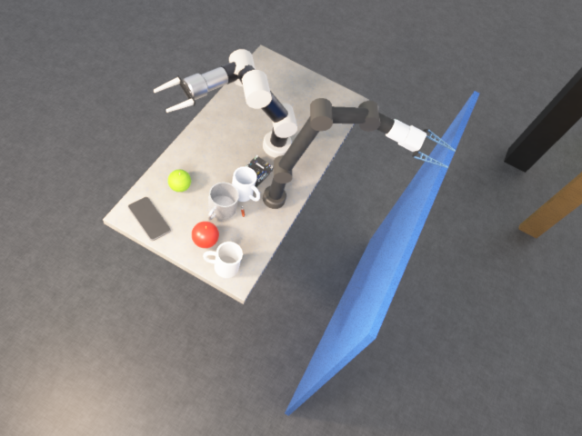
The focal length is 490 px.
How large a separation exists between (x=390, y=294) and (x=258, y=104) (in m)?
0.68

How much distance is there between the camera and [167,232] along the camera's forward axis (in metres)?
1.50

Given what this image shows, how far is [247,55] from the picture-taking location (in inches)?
61.61

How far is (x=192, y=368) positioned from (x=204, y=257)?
0.92 meters

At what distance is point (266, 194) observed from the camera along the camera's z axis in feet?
5.29

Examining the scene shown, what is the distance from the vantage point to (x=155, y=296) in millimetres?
2293

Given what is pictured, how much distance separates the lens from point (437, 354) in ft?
7.96

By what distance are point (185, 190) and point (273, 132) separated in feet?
1.19

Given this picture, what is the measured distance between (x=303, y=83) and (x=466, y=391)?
63.41 inches

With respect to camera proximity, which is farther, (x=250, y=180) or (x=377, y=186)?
(x=377, y=186)

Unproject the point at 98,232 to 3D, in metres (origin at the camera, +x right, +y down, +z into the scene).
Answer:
(-0.946, 0.073, 2.399)

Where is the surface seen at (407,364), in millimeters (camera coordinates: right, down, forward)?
(554, 697, 2370)

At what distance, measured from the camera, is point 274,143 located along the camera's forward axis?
171.4 cm

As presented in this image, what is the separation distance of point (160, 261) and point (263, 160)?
0.97m

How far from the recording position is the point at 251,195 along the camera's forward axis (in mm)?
1608

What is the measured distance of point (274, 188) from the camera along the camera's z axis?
1.56 metres

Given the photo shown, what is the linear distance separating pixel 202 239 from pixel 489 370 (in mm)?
1716

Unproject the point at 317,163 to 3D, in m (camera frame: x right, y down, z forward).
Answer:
(0.095, -0.193, 1.765)

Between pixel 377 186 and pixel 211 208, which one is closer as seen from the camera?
pixel 211 208

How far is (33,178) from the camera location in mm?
2480
